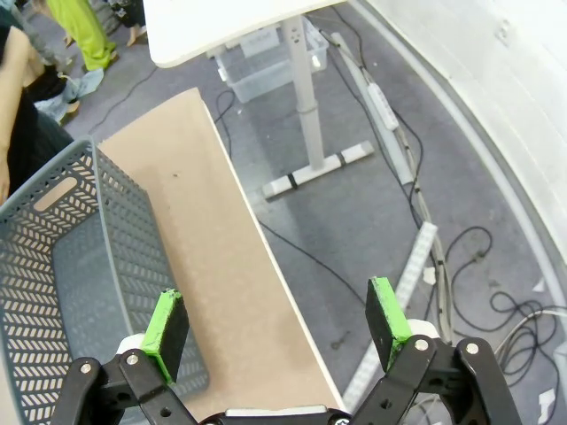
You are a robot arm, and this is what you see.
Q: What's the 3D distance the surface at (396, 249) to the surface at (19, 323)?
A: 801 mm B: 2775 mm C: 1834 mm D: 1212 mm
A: D: 1212 mm
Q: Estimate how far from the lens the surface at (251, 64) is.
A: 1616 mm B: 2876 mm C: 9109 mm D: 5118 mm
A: A: 1616 mm
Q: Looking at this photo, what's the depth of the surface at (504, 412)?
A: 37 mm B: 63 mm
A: B: 63 mm
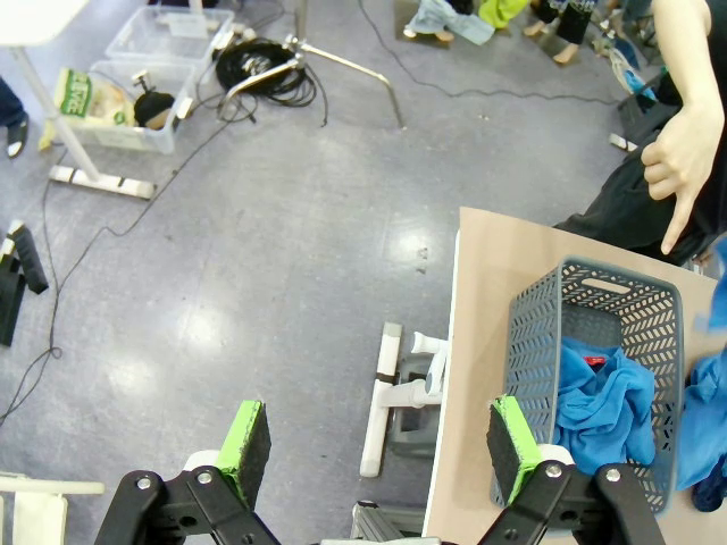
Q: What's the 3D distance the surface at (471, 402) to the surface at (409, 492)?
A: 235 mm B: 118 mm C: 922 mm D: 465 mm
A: C: 922 mm
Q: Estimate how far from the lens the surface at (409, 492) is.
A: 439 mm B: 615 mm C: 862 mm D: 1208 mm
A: D: 1208 mm
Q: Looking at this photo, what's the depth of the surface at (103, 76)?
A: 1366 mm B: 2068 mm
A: A: 1366 mm
